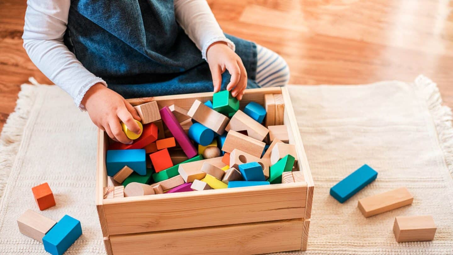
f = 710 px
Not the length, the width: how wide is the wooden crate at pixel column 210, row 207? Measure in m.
0.261
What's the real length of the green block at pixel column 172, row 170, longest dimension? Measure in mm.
72
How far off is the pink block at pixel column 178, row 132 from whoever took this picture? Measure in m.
0.947
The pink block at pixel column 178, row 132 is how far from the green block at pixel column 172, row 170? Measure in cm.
5.3
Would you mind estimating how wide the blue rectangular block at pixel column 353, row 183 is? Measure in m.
0.027
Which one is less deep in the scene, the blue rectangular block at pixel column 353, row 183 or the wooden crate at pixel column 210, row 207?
wooden crate
